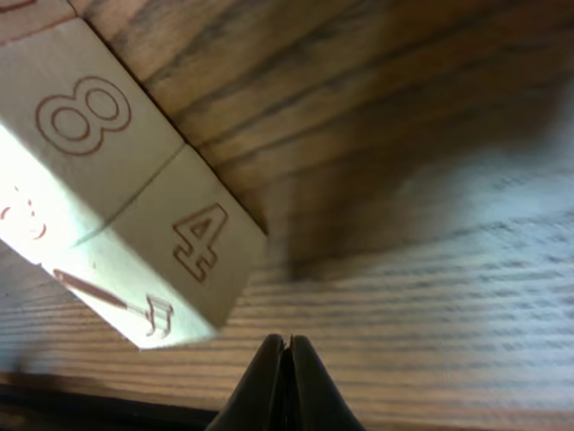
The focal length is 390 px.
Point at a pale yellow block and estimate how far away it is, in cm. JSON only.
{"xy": [177, 249], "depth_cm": 7.6}
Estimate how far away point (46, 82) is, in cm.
6.6
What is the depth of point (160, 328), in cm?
8.2
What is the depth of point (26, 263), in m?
0.151
